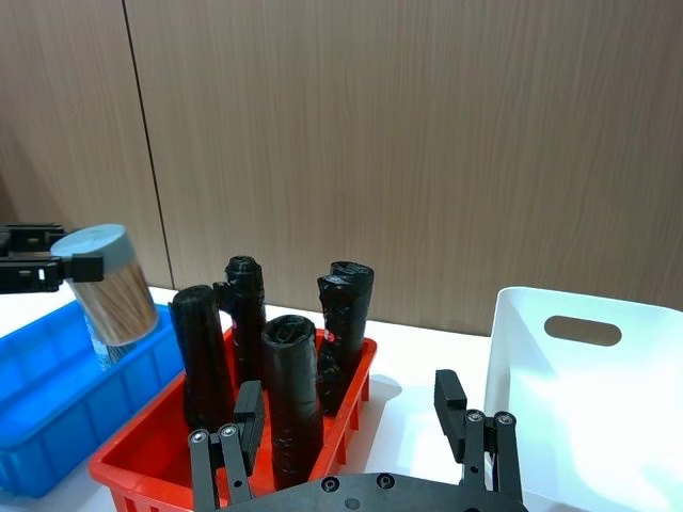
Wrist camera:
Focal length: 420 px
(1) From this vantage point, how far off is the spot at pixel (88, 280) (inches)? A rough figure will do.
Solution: 11 in
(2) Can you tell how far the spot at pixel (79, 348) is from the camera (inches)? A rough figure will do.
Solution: 22 in
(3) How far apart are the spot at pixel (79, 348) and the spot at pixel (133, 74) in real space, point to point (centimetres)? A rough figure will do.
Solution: 41 cm
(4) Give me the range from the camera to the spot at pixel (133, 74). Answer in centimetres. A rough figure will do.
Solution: 63 cm
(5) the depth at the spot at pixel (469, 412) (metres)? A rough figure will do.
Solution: 0.14 m
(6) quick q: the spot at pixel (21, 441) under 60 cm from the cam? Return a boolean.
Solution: True
